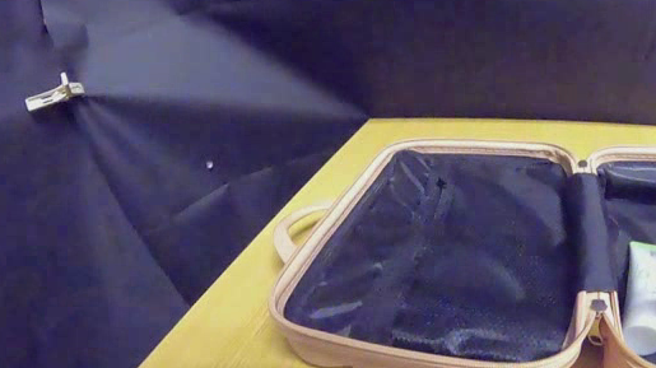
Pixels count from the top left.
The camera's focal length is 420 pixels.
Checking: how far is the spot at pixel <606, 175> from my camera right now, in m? about 0.334 m
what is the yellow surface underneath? the case is sitting on top of the yellow surface.
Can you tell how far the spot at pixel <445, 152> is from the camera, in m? about 0.437 m
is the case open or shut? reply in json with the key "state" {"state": "open"}
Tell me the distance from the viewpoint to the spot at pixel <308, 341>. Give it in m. about 0.267 m
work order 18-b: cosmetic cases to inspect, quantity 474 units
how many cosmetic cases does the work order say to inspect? 474 units
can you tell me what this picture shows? a pinkish-beige case with a dark lining lies on a yellow surface, with dark fabric hung behind it and a white tube partly in view at the right.
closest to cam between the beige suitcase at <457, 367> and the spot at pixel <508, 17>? the beige suitcase at <457, 367>
